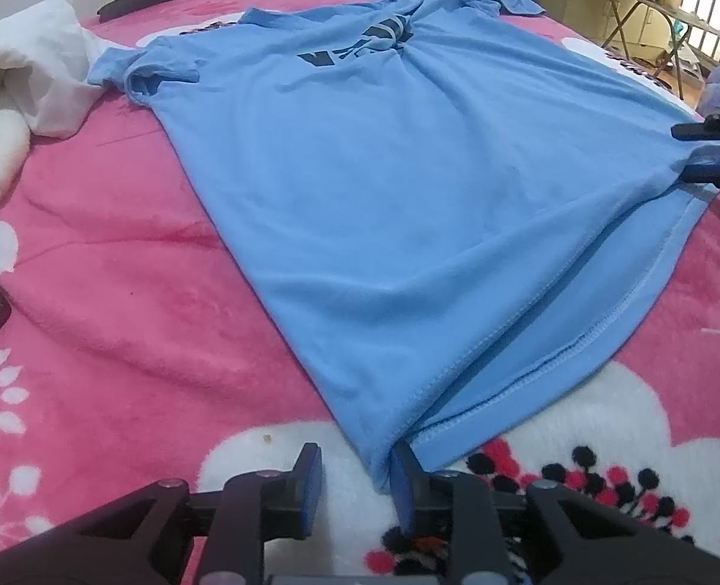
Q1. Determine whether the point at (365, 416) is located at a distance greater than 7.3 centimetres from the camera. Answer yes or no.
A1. Yes.

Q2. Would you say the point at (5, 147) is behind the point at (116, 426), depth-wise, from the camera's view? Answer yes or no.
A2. Yes.

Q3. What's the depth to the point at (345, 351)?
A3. 18.2 centimetres.

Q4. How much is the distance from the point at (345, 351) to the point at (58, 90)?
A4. 36.2 centimetres.

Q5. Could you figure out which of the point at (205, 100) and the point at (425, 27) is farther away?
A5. The point at (425, 27).

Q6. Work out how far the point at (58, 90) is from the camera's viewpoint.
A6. 30.5 centimetres.

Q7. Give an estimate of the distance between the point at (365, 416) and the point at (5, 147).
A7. 36.9 centimetres.

